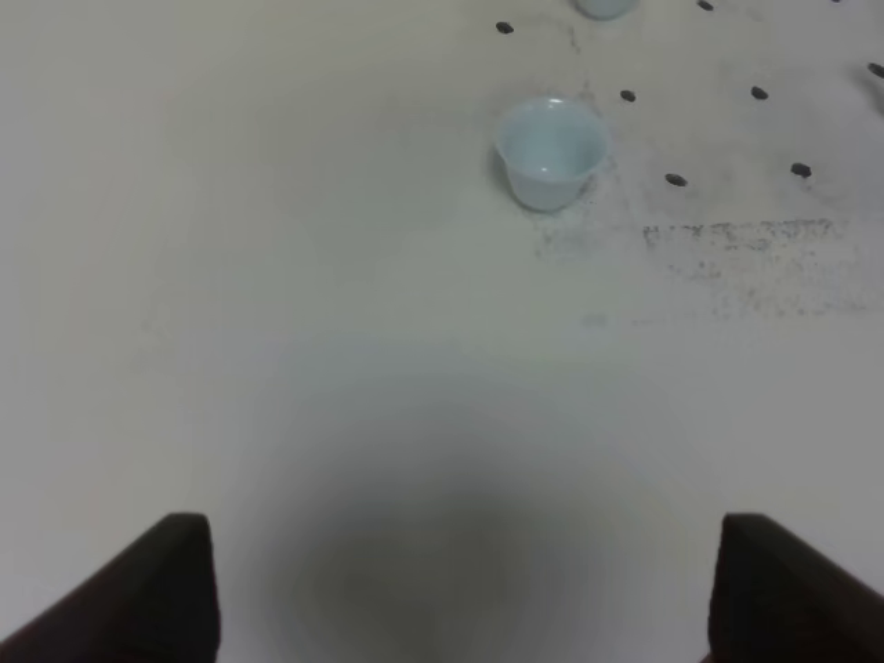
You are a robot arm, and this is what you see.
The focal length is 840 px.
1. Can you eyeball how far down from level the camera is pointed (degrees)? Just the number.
57
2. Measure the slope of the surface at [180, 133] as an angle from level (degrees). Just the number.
0
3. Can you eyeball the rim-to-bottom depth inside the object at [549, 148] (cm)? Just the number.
3
